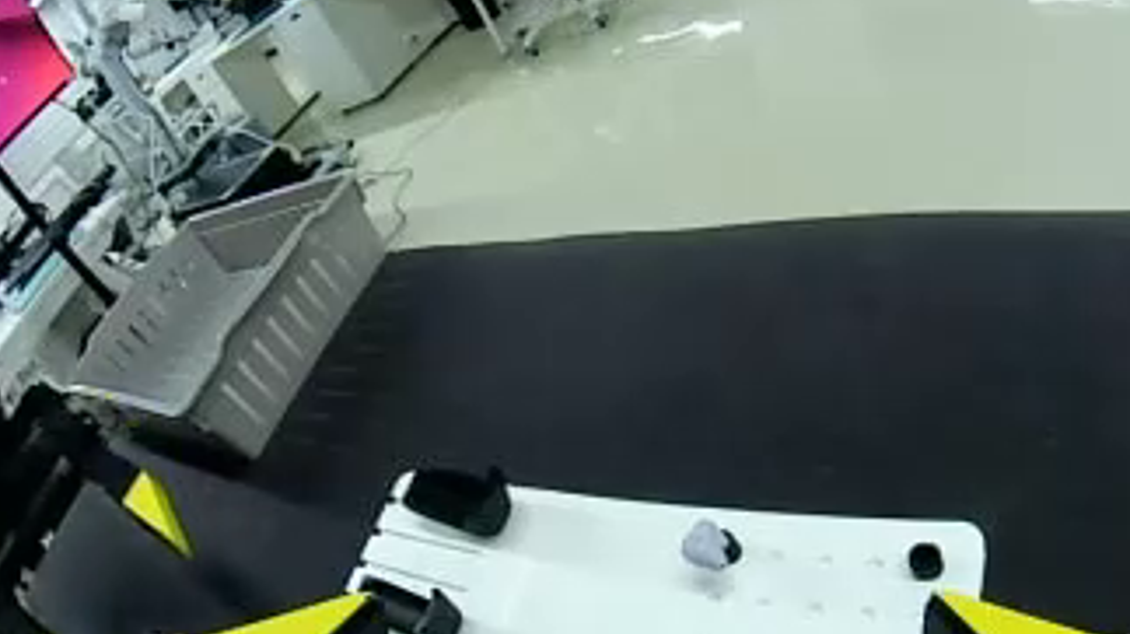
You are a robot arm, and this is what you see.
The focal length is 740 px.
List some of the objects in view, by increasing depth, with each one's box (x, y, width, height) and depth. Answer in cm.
grey plastic knob: [682, 518, 60, 53], 27.0 cm
black plastic part: [402, 466, 109, 73], 32.2 cm
grey plastic crate: [70, 175, 315, 284], 64.9 cm

